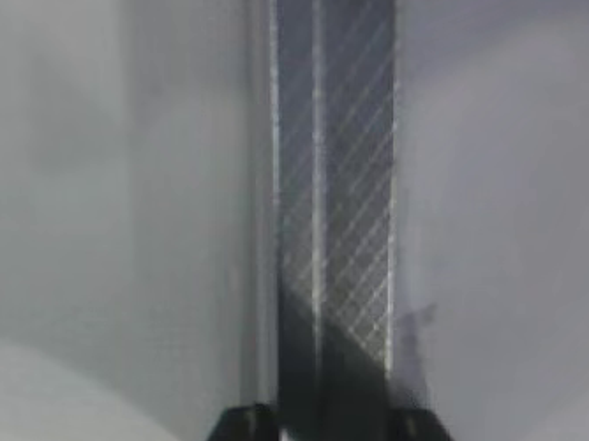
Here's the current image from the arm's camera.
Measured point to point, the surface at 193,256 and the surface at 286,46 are 3 cm apart.
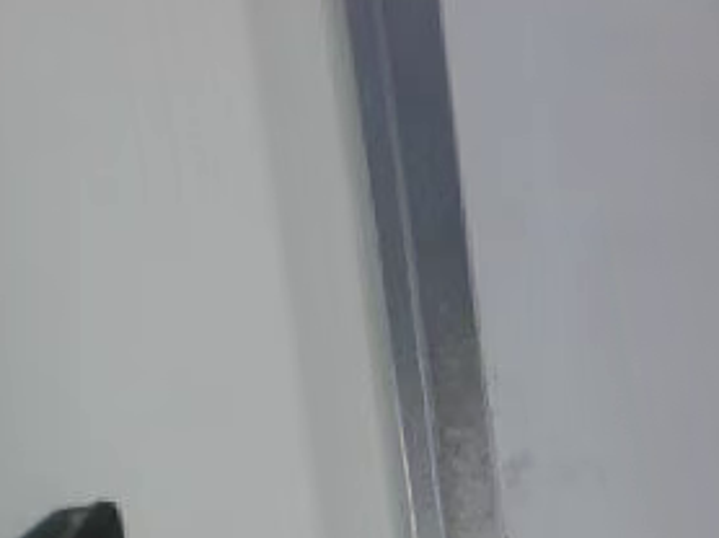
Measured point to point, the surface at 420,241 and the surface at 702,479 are 7 cm apart.
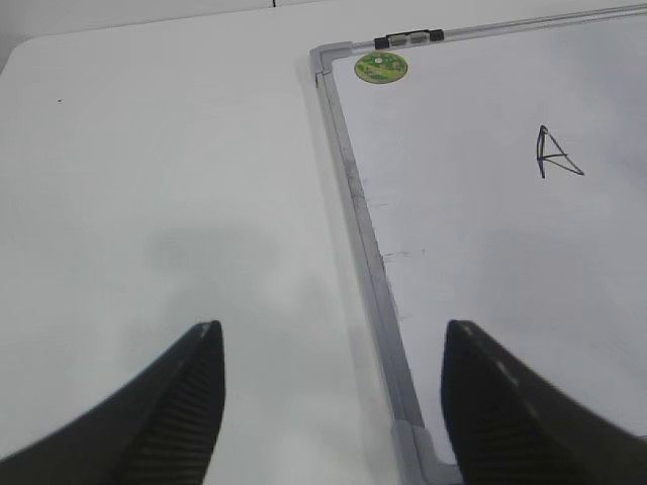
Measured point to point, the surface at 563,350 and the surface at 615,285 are 7 cm apart.
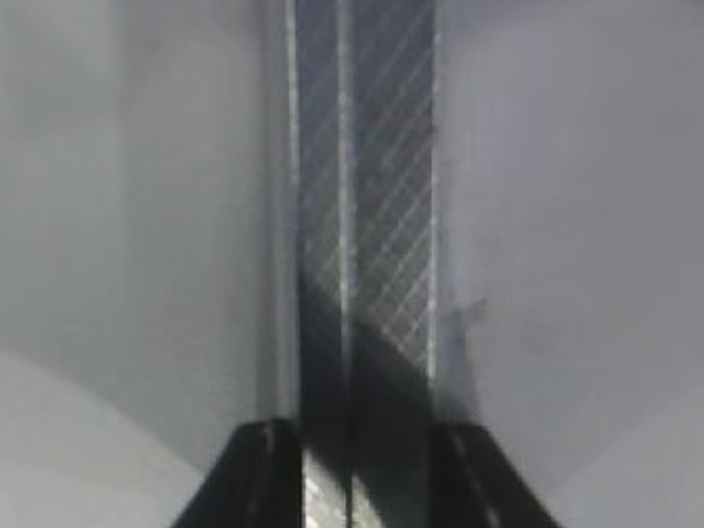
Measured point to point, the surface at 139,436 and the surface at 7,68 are 5 cm apart.
